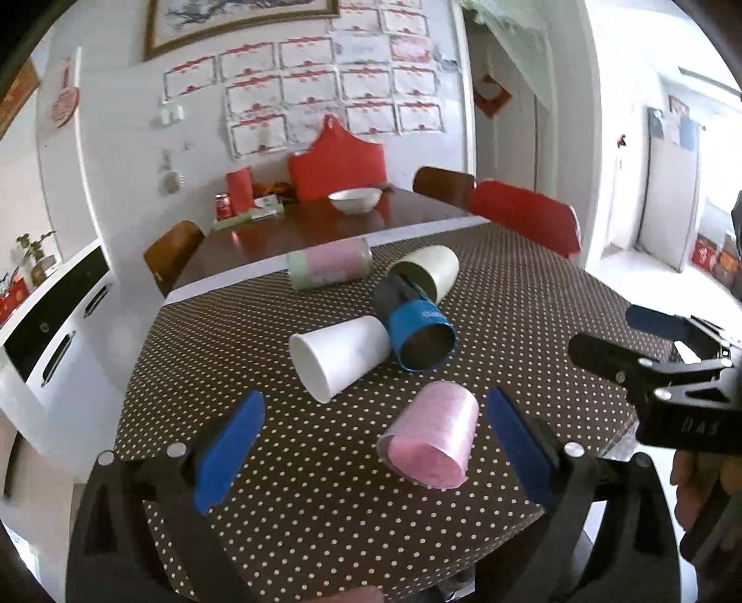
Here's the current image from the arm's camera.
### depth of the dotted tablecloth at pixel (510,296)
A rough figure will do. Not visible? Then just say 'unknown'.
41 cm

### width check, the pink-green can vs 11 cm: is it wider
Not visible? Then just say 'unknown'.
no

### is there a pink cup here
yes

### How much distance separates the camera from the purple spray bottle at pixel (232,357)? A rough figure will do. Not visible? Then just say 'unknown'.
unknown

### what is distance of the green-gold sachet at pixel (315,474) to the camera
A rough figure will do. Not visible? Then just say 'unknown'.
unknown

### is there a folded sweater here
no

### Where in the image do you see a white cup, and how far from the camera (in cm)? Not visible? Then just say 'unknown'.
(340,357), 26 cm

